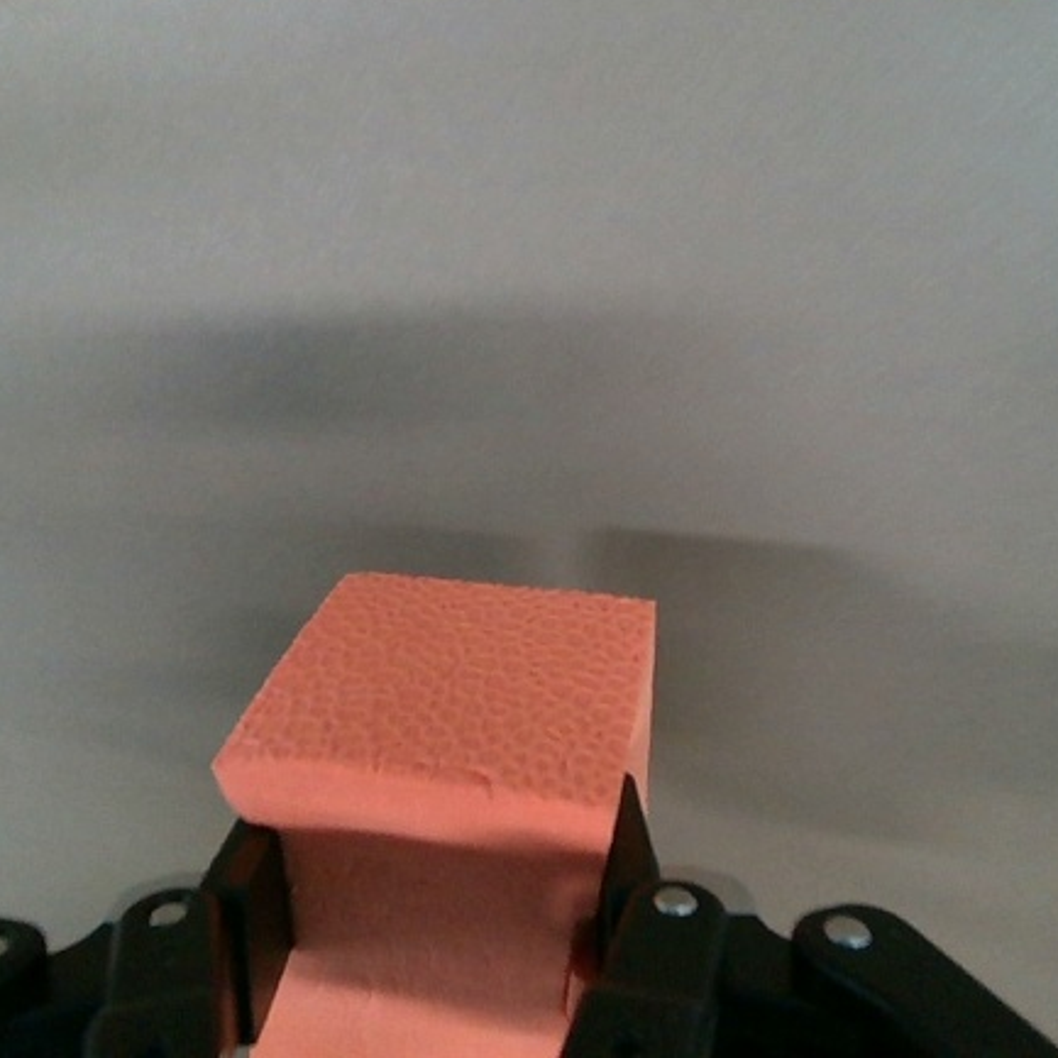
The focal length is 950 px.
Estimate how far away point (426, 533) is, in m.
0.250
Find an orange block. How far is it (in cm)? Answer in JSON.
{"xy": [436, 751], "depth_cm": 13.1}
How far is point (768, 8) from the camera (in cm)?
19.8
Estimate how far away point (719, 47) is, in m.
0.201
